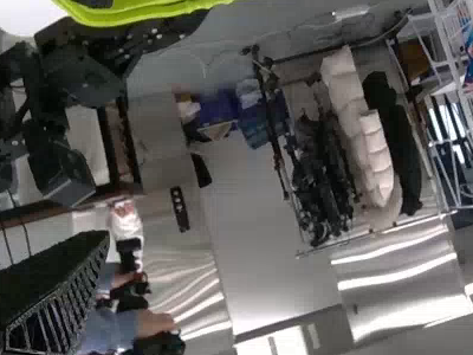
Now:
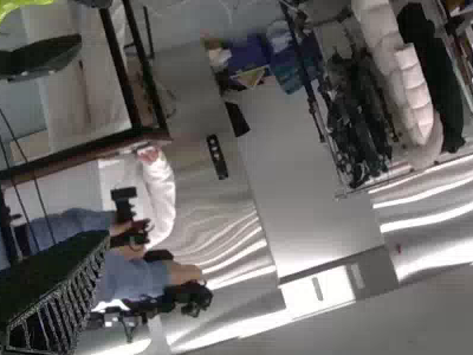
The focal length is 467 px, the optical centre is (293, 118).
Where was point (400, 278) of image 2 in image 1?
[356, 339]
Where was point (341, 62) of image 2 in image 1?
[308, 123]
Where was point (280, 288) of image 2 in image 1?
[235, 346]
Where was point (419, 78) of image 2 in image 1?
[381, 143]
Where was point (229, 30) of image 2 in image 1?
[201, 84]
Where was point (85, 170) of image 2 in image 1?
[61, 221]
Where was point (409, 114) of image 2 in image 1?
[371, 176]
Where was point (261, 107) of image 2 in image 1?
[226, 160]
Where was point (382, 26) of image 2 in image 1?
[349, 92]
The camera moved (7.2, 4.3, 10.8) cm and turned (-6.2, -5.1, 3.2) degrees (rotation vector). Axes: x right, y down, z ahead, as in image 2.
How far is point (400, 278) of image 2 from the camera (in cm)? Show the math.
Same point in image 1: (356, 339)
Lens distortion: small
Corrected for the turn = (356, 339) rotated by (6.2, 5.1, -3.2) degrees = (406, 278)
Disparity in x = 406 - 400 = 6 px, too small to triangulate
Depth by eye ≈ 367.6 cm
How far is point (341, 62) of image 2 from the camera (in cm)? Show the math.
Same point in image 1: (308, 123)
Lens distortion: small
Corrected for the turn = (308, 123) rotated by (6.2, 5.1, -3.2) degrees = (349, 70)
Disparity in x = 349 - 341 = 8 px, too small to triangulate
Depth by eye ≈ 304.7 cm
